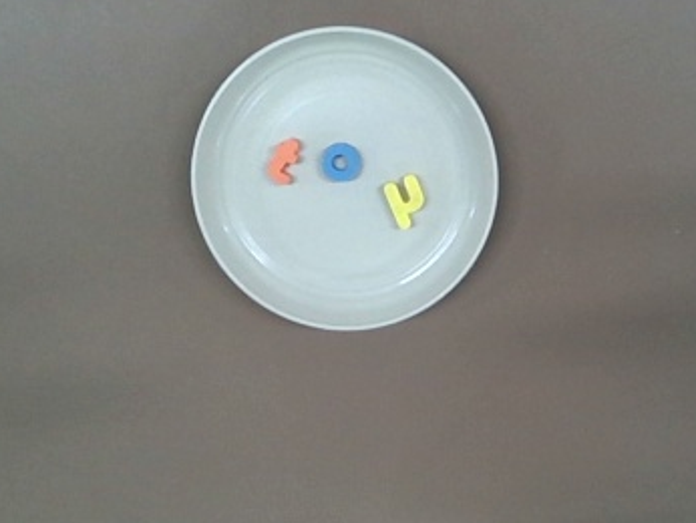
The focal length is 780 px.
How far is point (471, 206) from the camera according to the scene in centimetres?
51.3

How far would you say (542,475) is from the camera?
57.7 centimetres

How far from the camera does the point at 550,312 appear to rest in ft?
1.784

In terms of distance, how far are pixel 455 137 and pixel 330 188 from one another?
90 mm

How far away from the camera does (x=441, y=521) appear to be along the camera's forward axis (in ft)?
1.945

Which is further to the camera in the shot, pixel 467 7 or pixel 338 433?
pixel 338 433

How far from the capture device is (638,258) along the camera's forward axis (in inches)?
20.83

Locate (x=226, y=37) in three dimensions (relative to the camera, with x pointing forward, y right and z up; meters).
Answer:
(0.509, -0.077, 0.144)

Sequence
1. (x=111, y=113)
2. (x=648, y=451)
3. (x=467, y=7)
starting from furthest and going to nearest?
(x=648, y=451) > (x=111, y=113) > (x=467, y=7)

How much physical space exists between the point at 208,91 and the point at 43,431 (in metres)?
0.281

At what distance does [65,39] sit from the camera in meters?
0.517

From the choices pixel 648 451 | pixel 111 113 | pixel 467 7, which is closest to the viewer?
pixel 467 7

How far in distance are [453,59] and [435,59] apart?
0.028 meters

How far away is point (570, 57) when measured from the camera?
1.634 ft

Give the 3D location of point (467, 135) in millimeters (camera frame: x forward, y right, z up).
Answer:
(501, 78, 81)

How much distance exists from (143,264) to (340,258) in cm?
13.7

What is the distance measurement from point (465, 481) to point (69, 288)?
320mm

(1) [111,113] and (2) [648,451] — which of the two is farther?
(2) [648,451]

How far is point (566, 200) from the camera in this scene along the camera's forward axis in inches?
20.56

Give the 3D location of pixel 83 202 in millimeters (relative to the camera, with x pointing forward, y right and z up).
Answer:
(544, -178, 40)

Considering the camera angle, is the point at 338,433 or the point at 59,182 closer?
the point at 59,182

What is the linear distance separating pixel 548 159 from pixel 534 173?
13 millimetres

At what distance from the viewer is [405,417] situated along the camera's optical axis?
1.875 ft
